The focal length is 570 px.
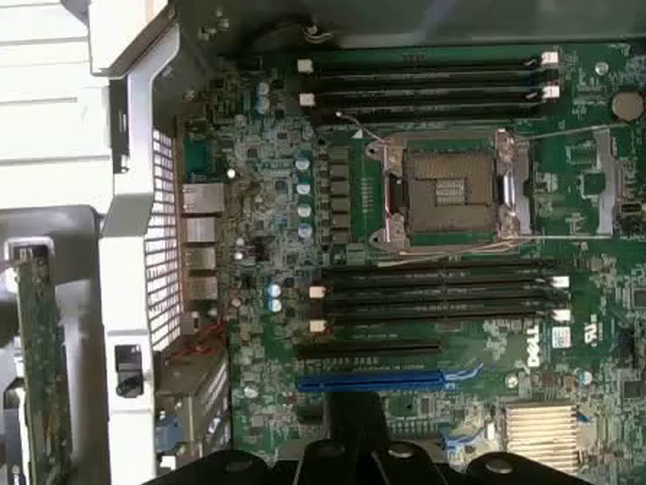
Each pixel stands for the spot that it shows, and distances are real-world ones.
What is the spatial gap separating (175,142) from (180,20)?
110mm

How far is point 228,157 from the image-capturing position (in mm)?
355

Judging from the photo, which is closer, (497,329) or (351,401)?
(351,401)

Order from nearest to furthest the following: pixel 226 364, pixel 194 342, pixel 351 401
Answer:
1. pixel 351 401
2. pixel 194 342
3. pixel 226 364

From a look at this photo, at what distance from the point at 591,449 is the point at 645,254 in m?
0.128

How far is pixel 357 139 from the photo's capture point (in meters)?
0.355

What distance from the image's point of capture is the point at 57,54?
0.374m

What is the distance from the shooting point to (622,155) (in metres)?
0.357

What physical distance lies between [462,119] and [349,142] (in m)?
0.072

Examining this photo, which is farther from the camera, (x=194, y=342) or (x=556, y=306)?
(x=556, y=306)

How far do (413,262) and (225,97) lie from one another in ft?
0.511

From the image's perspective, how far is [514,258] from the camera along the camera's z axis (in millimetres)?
359

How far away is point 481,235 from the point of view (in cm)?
35.8

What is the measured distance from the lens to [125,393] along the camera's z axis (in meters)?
0.206

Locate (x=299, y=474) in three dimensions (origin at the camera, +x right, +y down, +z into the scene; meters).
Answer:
(-0.004, 0.040, 0.099)

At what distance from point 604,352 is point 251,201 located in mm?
242

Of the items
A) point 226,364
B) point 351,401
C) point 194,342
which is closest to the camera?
point 351,401

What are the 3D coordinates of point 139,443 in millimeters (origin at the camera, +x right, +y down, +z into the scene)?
(-67, 74, 207)

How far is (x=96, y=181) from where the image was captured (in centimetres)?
37.6

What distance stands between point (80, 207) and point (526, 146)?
0.288m

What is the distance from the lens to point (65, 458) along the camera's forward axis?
1.123 feet

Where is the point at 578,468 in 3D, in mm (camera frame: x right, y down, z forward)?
(162, 143, 364)

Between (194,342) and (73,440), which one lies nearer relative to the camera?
(194,342)
